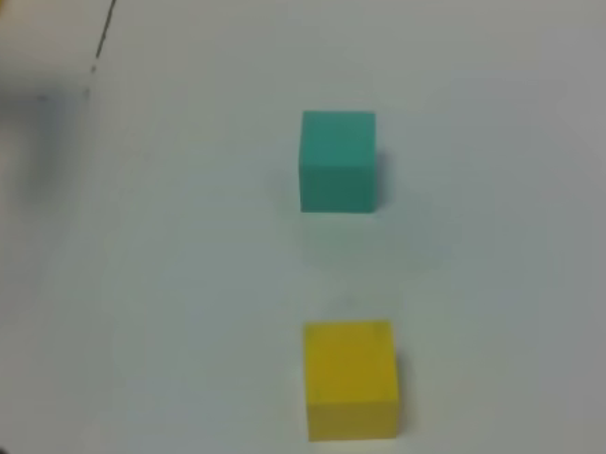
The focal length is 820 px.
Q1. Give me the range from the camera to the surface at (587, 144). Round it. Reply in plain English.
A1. The picture puts the surface at (587, 144) at a depth of 49 centimetres.

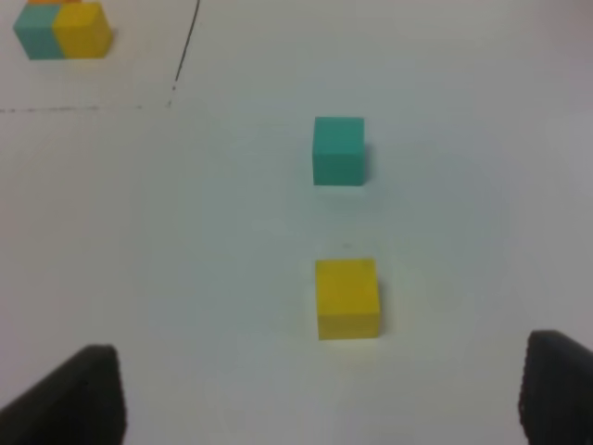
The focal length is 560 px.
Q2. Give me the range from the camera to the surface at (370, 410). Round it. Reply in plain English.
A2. The picture puts the surface at (370, 410) at a depth of 34 centimetres.

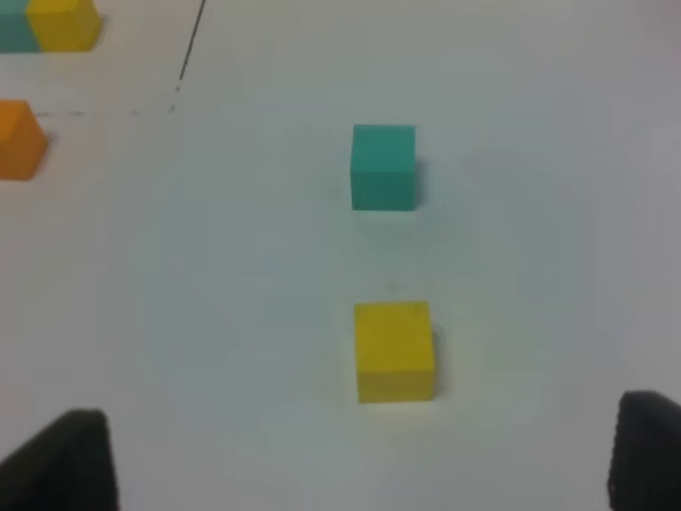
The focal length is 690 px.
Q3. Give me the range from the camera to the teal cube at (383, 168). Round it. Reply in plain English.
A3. The picture puts the teal cube at (383, 168) at a depth of 43 centimetres.

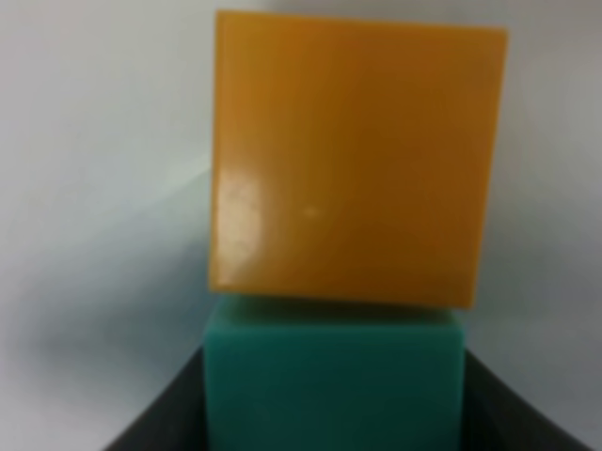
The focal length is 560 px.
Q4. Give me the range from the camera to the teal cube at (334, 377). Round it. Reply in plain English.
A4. The picture puts the teal cube at (334, 377) at a depth of 9 centimetres.

